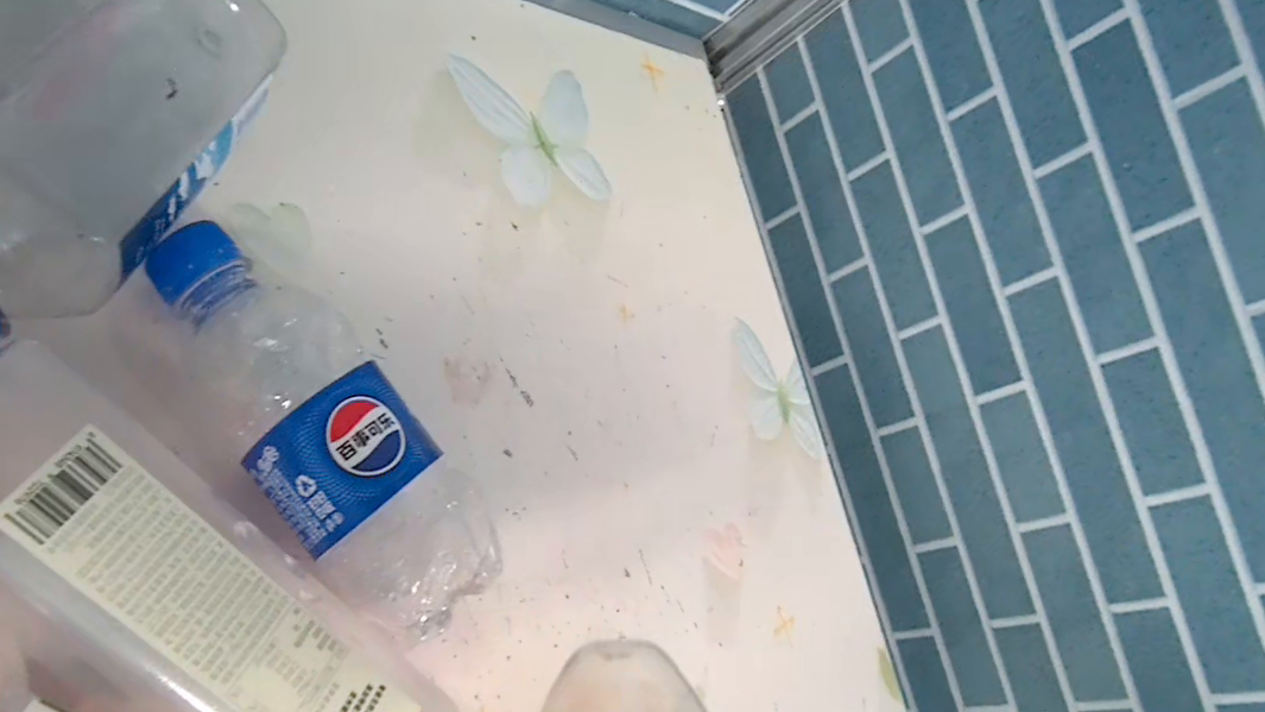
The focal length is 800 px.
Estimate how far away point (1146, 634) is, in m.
0.543
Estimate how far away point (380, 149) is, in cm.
38.7
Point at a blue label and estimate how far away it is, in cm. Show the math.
Location: (350, 448)
Endpoints: (301, 404), (379, 507)
Size in pixels = sqrt((379 - 301)^2 + (507 - 404)^2) = 129 px
Actual size ≈ 4.2 cm
Depth = focal length * actual size / size in pixels = 800 * 4.2 / 129 = 26.0 cm
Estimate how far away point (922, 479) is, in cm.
63.9
